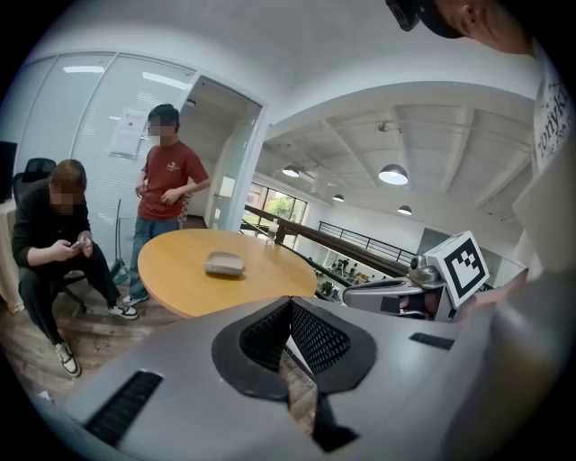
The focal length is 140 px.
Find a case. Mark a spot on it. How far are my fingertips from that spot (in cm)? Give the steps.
Where the fingertips would meet: pixel (298, 292), depth ≈ 11.0 cm
Case: pixel (223, 264), depth ≈ 51.9 cm
Forward = object depth - fingertip depth = 51.9 - 11.0 = 40.9 cm
Right of the fingertips ≈ -27.7 cm
Down from the fingertips ≈ 8.9 cm
Straight-line distance = √(forward² + right² + down²) = √(40.9² + (-27.7)² + 8.9²) = 50.2 cm
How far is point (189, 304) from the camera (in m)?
0.309
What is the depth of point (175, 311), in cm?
27.7
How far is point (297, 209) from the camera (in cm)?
594.4
